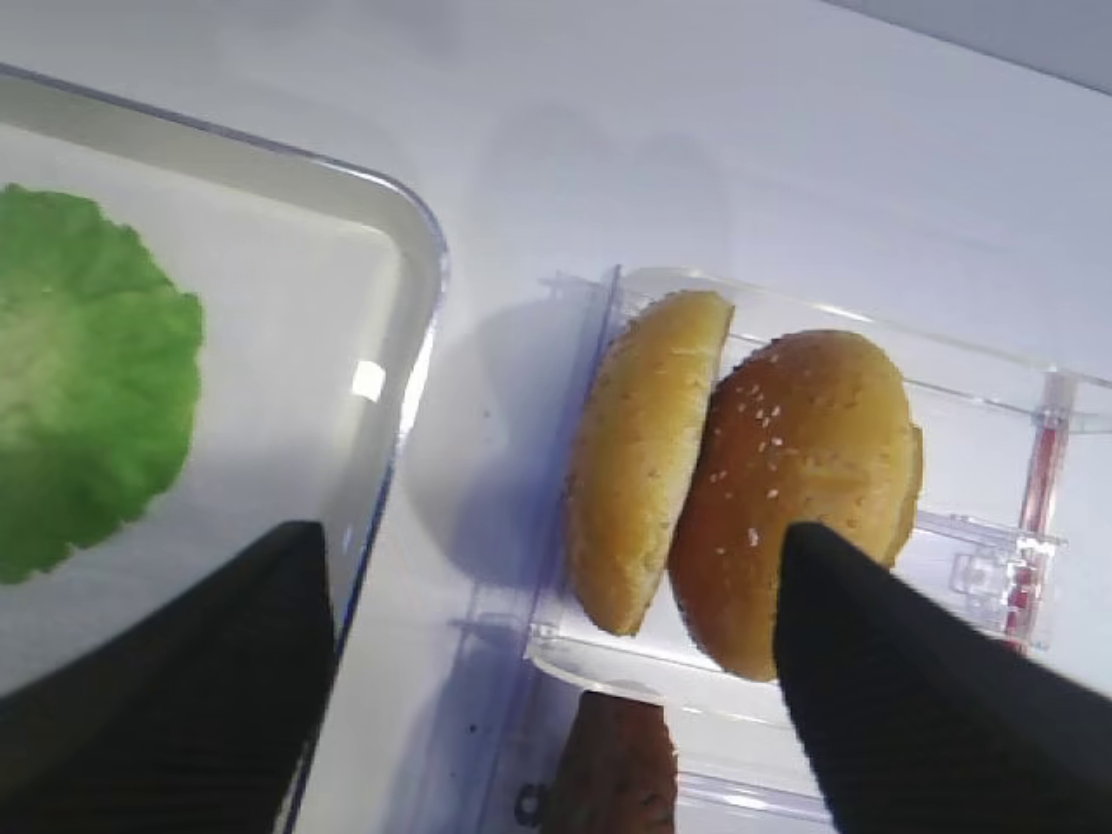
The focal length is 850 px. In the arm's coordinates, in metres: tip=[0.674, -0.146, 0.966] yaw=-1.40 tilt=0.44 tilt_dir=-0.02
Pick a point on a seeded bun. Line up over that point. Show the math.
Seeded bun: at (812, 438)
Spot straight below the gripper: (512, 493)
Gap right in the image ≈ 0.066 m
Gap up in the image ≈ 0.019 m
Image right, in the arm's axes = (cos(yaw), sin(yaw)) = (cos(-1.40), sin(-1.40)) = (0.170, -0.985)
Image up, in the arm's axes = (-sin(yaw), cos(yaw)) = (0.985, 0.170)
Move = gap right × image right + gap up × image up = 0.066 × (0.170, -0.985) + 0.019 × (0.985, 0.170) = (0.030, -0.062) m
Goal = tip + move = (0.674, -0.146) + (0.030, -0.062) = (0.704, -0.208) m
Length of the move = √(0.030² + (-0.062)²) = 0.069 m
Lined up already (within 0.02 m)? 0.069 ≥ 0.02, so no
